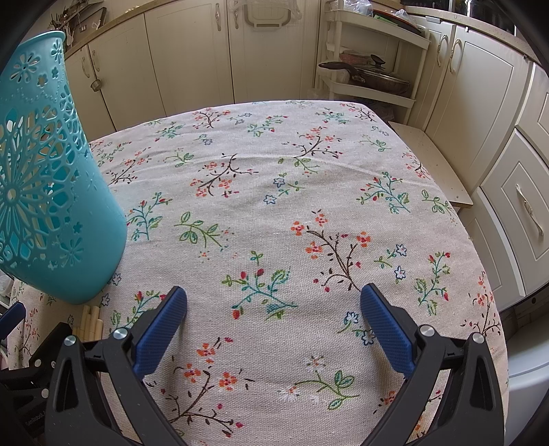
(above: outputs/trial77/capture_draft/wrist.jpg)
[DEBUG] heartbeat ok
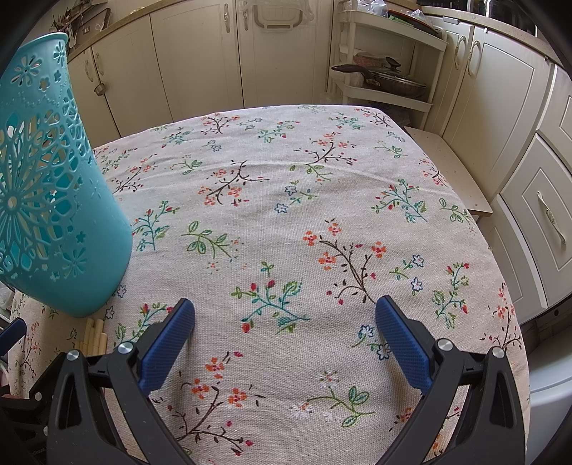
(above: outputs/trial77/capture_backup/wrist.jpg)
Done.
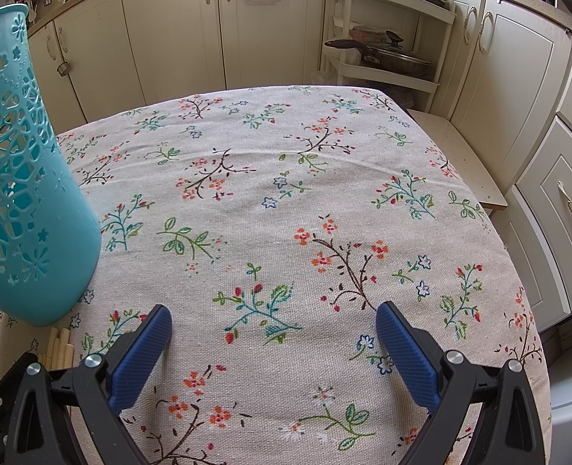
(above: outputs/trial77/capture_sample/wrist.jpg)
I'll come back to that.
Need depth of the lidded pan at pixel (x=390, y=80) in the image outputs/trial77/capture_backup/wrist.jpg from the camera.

I'd say 51.7 centimeters.

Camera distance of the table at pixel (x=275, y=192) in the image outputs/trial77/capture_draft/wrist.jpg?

About 15.7 centimeters.

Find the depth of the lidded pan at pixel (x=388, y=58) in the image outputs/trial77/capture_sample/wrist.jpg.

The camera is 55.3 centimeters from the lidded pan at pixel (x=388, y=58) in the image outputs/trial77/capture_sample/wrist.jpg.

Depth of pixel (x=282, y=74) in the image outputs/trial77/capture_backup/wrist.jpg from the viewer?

I'd estimate 72.1 centimeters.

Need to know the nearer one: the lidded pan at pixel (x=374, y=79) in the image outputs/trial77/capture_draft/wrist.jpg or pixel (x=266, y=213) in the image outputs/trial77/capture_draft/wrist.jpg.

Pixel (x=266, y=213) in the image outputs/trial77/capture_draft/wrist.jpg, I think.

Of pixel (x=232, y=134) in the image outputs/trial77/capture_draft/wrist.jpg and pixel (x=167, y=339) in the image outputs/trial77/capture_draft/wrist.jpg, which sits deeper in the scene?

Pixel (x=232, y=134) in the image outputs/trial77/capture_draft/wrist.jpg is deeper.

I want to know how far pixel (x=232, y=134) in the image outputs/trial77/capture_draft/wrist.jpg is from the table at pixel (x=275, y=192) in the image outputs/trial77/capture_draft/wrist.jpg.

Roughly 10.0 centimeters in a straight line.

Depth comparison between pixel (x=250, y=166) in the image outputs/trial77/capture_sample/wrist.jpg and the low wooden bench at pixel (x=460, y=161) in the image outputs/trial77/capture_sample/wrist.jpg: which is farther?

The low wooden bench at pixel (x=460, y=161) in the image outputs/trial77/capture_sample/wrist.jpg is further away.

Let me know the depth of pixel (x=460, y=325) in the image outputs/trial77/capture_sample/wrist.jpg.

It's about 10.7 centimeters away.

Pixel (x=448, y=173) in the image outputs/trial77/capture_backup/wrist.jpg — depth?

That's 45.4 centimeters.

